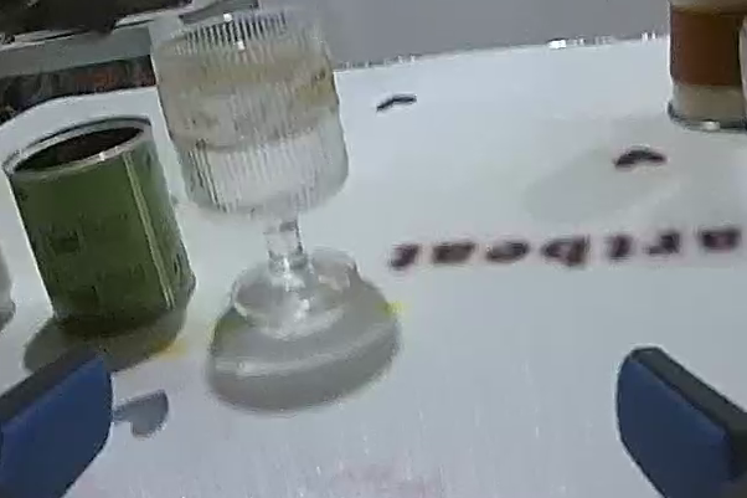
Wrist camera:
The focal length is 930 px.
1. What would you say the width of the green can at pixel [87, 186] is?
About 6.8 cm.
